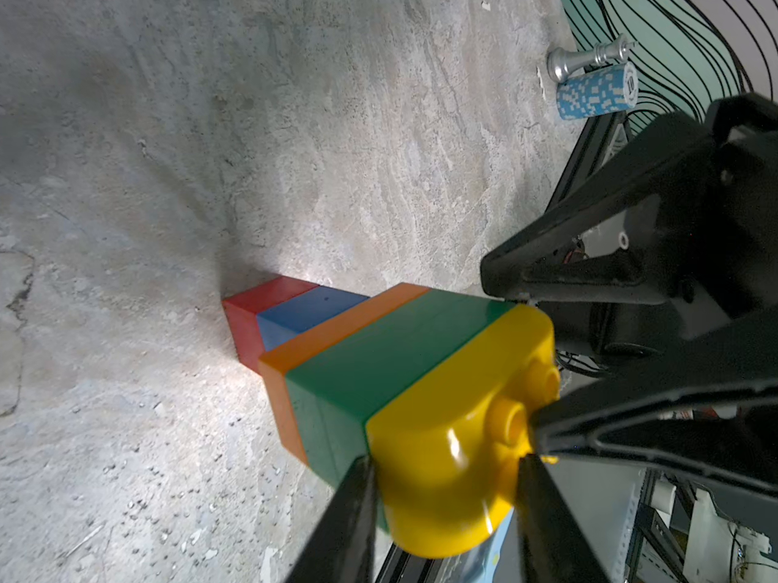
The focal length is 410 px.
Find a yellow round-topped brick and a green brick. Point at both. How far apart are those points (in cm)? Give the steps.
Yellow round-topped brick: pixel (450, 434), depth ≈ 8.6 cm
Green brick: pixel (344, 384), depth ≈ 10.6 cm
Gap in the image plane ≈ 2.7 cm
Depth gap = 10.6 − 8.6 = 2.0 cm
Straight-line distance = √(gap in the image plane² + depth gap²) = √(2.7² + 2.0²) = 3.4 cm
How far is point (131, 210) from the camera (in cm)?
16.8
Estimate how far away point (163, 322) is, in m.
0.179
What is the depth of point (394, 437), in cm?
8.8
